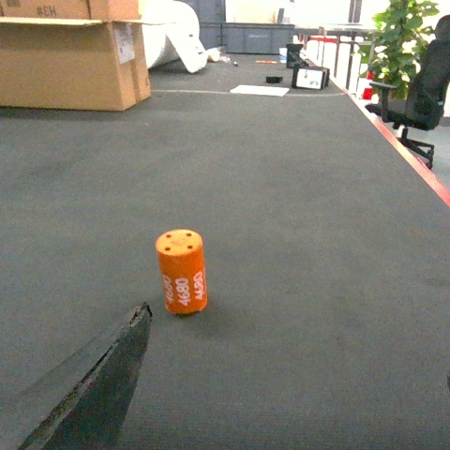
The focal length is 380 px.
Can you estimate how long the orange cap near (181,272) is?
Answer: 8.8 cm
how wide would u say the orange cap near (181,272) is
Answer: 4.2 cm
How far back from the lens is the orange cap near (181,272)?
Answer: 36.3 cm
